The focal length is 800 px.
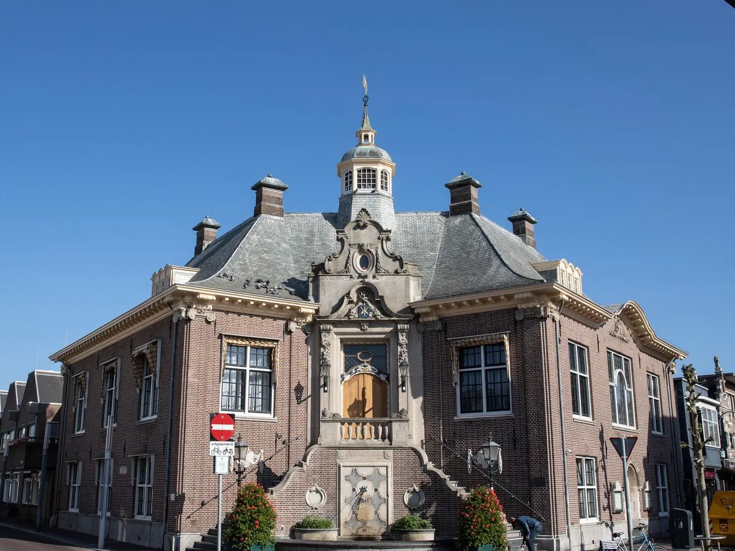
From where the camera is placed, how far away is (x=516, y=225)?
111 feet

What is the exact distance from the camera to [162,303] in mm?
25233

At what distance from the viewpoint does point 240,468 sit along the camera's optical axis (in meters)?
23.8

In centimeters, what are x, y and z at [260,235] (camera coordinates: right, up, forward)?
(-394, 147, 2923)

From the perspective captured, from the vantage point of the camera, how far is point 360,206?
30.2 metres

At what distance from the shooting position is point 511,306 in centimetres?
2461

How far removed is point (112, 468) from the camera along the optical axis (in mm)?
28735

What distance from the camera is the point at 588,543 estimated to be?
2425 centimetres

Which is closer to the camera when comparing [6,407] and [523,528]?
[523,528]

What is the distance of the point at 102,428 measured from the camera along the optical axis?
3104 cm

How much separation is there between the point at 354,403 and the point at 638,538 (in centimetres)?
947

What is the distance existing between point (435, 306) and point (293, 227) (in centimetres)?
761

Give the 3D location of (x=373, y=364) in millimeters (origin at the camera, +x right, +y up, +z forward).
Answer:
(173, -2870, 26033)

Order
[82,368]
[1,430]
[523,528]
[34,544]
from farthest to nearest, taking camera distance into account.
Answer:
1. [1,430]
2. [82,368]
3. [34,544]
4. [523,528]

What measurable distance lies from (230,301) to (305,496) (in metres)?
6.33

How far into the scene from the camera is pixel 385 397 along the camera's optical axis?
84.6ft

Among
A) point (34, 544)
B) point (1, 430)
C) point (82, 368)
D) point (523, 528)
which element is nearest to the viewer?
point (523, 528)

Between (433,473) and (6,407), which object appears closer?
(433,473)

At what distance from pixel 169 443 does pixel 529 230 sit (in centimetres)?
1727

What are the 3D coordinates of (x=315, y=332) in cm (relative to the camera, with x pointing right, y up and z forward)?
(-170, -187, 2620)

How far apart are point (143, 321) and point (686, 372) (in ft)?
60.3

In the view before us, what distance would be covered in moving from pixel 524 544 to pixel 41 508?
24.8 meters
